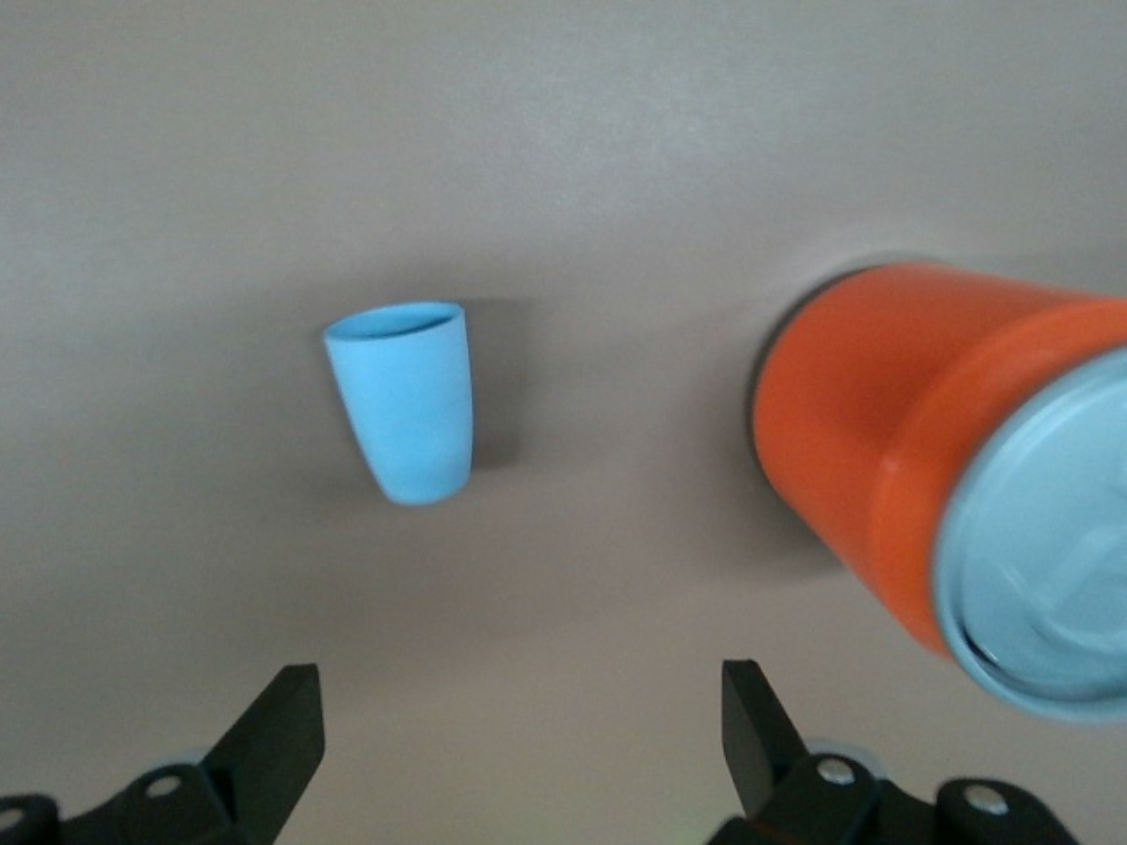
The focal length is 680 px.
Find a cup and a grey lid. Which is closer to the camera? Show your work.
Cup: pixel (405, 402), depth ~ 36.8 cm
Grey lid: pixel (1059, 546), depth ~ 25.8 cm
Comparison: 25.8 < 36.8
Answer: grey lid
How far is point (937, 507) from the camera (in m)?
0.262
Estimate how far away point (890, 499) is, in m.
0.285
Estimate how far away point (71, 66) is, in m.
0.361
